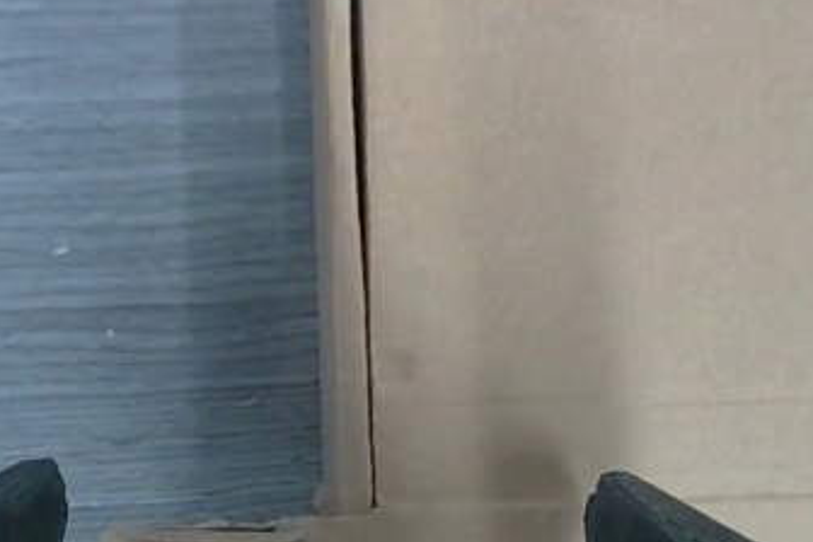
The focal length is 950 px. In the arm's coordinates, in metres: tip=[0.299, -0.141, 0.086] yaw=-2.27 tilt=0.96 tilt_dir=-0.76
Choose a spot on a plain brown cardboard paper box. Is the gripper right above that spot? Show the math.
Plain brown cardboard paper box: at (724, 209)
Spot straight below the gripper: (291, 468)
Offset right in the image ≈ 0.071 m
Offset up in the image ≈ 0.048 m
Image right, in the arm's axes = (cos(yaw), sin(yaw)) = (cos(-2.27), sin(-2.27)) = (-0.644, -0.765)
Image up, in the arm's axes = (-sin(yaw), cos(yaw)) = (0.765, -0.644)
Move = offset right × image right + offset up × image up = 0.071 × (-0.644, -0.765) + 0.048 × (0.765, -0.644) = (-0.009, -0.085) m
Target = tip + move = (0.299, -0.141) + (-0.009, -0.085) = (0.290, -0.226) m
Length of the move = √((-0.009)² + (-0.085)²) = 0.085 m
Lined up (within 0.02 m)? 0.085 ≥ 0.02, so no
